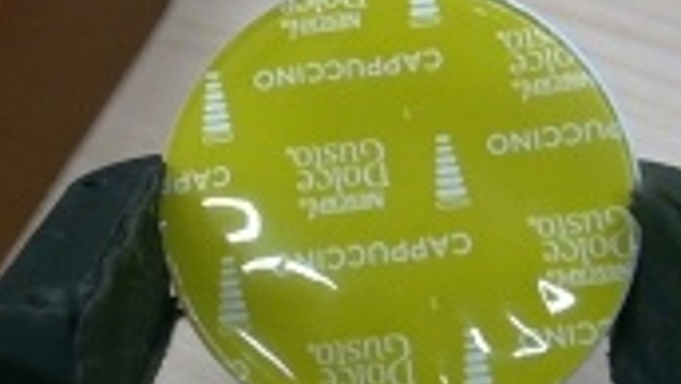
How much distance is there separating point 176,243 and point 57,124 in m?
0.098

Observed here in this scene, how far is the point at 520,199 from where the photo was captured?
90 millimetres

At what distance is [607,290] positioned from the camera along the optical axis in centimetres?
9.0

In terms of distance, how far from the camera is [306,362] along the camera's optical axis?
3.53 inches

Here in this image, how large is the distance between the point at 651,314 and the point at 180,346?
105 mm

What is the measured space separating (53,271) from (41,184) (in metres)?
0.118

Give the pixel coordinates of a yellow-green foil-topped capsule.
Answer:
(393, 203)

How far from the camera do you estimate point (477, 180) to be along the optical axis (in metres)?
0.090

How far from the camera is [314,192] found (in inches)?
3.57

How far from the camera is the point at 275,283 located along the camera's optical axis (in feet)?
0.297

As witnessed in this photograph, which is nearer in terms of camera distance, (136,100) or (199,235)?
(199,235)

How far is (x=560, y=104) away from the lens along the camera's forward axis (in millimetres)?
91

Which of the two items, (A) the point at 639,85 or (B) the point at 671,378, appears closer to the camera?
(B) the point at 671,378

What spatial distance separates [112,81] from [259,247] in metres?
0.116

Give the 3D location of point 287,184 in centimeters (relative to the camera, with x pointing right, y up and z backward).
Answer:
(-0.6, 0.1, -9.1)

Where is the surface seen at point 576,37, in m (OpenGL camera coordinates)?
(0.053, 0.035, -0.195)

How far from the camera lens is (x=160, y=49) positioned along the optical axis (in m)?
0.201
